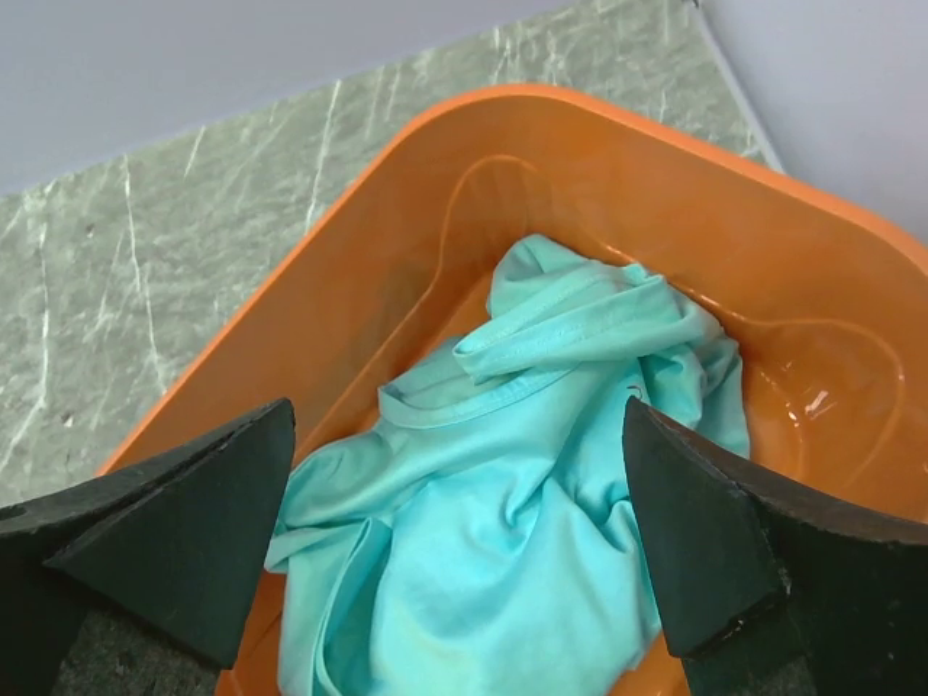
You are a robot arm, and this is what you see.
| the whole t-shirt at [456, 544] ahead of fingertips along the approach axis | 3 cm |
